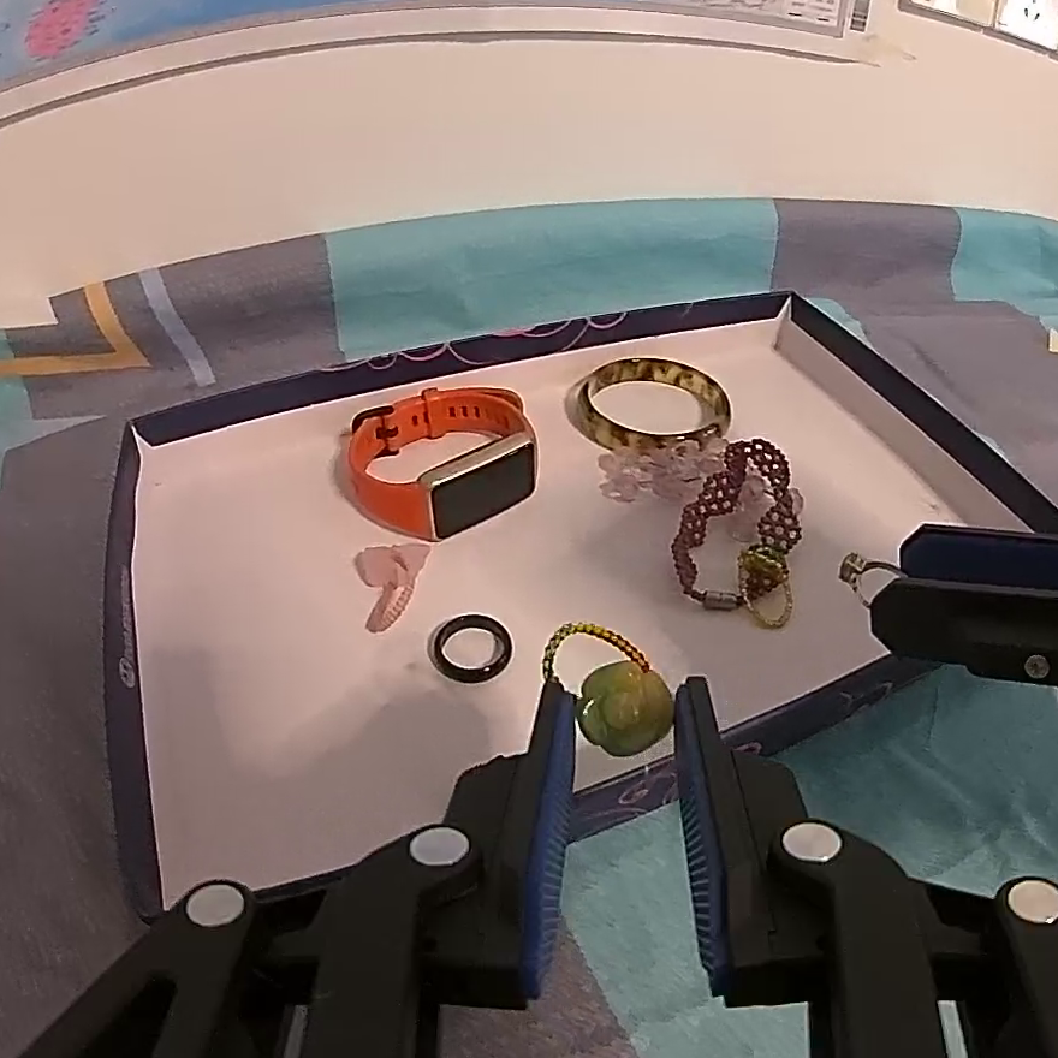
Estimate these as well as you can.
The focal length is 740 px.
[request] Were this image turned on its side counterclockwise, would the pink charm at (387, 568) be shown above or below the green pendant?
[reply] below
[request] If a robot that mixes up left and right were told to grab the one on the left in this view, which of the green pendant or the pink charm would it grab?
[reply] the green pendant
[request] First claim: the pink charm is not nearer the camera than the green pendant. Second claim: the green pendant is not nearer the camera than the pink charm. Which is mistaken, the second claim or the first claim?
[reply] the second claim
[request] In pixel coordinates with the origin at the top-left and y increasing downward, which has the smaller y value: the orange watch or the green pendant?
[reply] the orange watch
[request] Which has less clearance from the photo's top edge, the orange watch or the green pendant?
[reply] the orange watch
